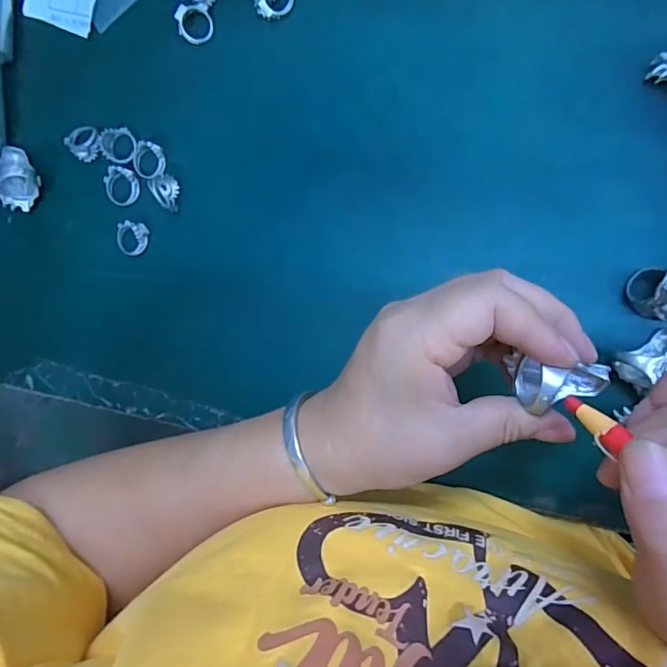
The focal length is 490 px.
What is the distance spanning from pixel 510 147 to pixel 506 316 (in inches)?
5.77

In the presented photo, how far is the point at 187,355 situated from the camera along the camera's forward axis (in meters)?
0.328

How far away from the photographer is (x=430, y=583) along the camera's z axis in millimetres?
182

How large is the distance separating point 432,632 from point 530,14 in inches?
12.23

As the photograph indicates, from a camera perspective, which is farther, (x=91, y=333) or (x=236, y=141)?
(x=91, y=333)

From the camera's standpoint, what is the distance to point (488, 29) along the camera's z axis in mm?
279

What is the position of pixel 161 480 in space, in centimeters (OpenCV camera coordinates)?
(-7.9, 6.8, 22.9)

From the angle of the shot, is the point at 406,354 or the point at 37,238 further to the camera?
the point at 37,238

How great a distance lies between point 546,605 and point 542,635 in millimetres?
13

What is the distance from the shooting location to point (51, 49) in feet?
1.125

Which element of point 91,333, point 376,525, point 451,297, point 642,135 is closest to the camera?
point 451,297

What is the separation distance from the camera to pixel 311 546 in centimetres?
18.5

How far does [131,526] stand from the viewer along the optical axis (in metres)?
0.226

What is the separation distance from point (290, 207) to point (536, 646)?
0.253m

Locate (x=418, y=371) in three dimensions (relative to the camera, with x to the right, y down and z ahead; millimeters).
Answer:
(32, 14, 179)

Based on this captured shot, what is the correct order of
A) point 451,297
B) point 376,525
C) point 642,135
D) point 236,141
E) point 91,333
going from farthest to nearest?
point 91,333
point 236,141
point 642,135
point 376,525
point 451,297

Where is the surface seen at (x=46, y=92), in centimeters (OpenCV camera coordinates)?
(-19.0, -16.0, 34.5)

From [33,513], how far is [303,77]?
0.886ft

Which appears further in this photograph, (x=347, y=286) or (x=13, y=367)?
(x=13, y=367)

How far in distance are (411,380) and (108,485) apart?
0.153 m

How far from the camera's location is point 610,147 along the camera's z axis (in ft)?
0.869

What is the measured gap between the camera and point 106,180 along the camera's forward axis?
1.074 feet

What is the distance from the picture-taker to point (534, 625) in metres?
0.174
